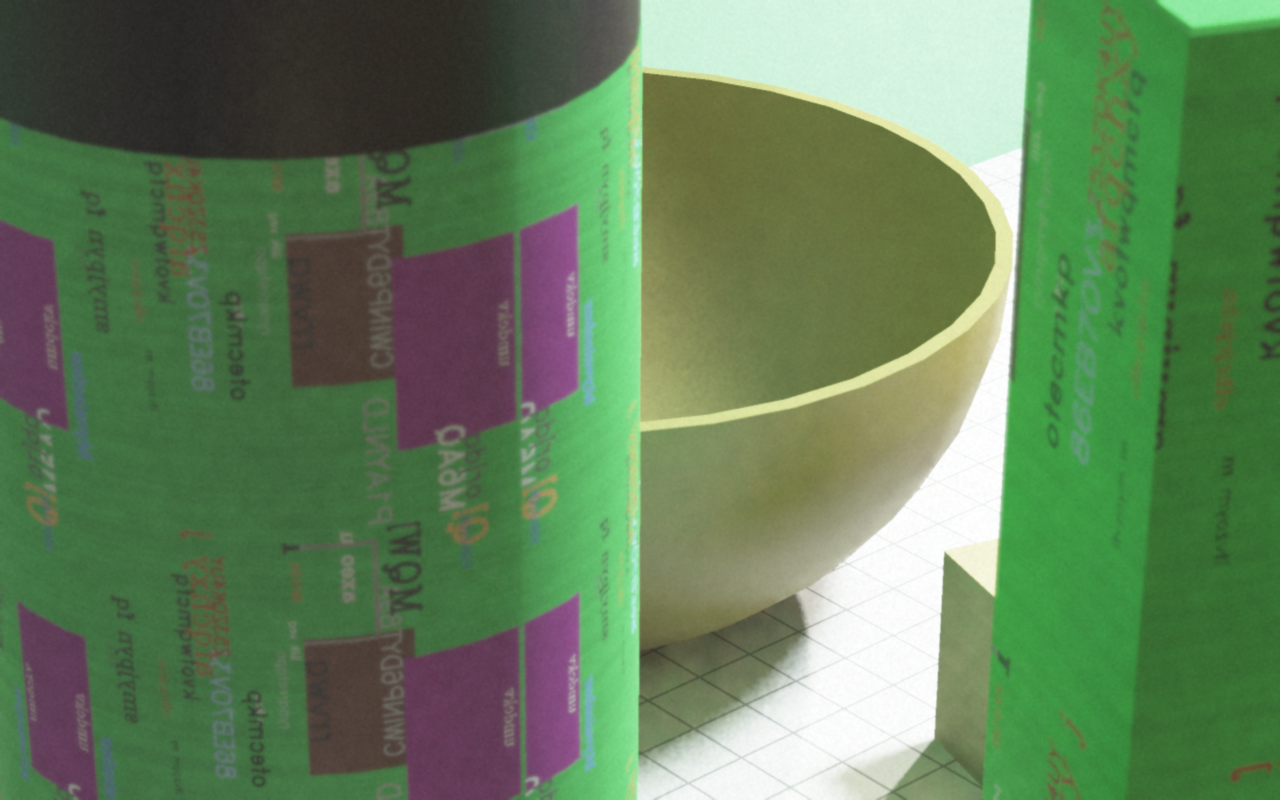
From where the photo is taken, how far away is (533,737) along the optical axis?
16.91 inches

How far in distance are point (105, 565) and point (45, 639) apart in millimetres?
19

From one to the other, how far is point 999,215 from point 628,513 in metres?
0.172

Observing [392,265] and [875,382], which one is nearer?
[392,265]

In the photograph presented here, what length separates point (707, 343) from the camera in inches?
25.66

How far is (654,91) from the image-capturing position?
653mm

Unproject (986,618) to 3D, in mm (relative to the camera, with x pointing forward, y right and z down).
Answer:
(536, 55, 35)

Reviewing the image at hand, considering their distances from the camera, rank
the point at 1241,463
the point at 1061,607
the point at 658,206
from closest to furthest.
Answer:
the point at 1241,463, the point at 1061,607, the point at 658,206

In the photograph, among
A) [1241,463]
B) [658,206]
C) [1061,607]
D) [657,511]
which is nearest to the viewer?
[1241,463]

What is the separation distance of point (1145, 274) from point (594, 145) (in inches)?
2.92

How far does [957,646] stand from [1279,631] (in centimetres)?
16.5

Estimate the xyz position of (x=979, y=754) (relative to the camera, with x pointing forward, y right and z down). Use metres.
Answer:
(0.547, 0.055, 0.057)

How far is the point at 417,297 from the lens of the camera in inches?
15.45

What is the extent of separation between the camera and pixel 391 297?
15.40 inches

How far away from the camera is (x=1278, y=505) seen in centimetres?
37.6

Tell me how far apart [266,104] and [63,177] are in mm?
28

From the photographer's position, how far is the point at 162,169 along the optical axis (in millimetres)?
382

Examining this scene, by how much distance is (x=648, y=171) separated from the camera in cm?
65.8

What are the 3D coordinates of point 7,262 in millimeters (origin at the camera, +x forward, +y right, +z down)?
(400, -75, -16)

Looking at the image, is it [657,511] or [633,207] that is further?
[657,511]

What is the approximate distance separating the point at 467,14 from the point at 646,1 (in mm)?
316

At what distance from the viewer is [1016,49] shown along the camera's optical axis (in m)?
0.778

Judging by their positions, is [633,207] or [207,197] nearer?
[207,197]
